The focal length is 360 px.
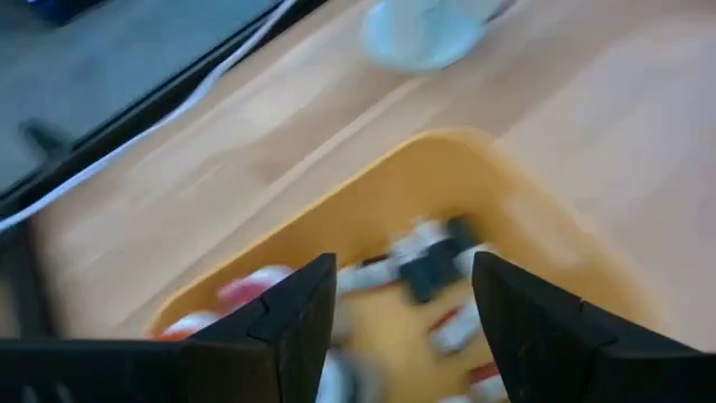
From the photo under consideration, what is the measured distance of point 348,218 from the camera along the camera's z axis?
0.698ft

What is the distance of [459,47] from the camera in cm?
31.2

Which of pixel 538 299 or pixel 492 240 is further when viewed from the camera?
pixel 492 240

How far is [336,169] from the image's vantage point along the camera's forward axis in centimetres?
29.1

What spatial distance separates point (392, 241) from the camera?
247 mm

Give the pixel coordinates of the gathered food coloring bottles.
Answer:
(425, 263)

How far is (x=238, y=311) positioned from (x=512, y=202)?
17.0cm

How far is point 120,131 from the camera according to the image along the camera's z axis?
33.7cm

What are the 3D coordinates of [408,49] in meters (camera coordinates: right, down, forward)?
(0.040, -0.129, 0.299)

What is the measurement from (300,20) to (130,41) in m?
1.570

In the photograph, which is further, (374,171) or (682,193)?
(682,193)

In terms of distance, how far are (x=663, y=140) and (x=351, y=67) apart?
9.98 inches

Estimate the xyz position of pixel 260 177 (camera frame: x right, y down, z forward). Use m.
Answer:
(-0.084, -0.023, 0.300)

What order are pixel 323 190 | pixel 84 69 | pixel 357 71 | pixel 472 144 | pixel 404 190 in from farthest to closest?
pixel 84 69
pixel 357 71
pixel 323 190
pixel 404 190
pixel 472 144

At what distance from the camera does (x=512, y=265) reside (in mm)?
92

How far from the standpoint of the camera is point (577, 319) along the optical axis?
6.4 centimetres

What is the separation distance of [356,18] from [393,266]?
0.270m

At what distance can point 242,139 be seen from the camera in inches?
12.69
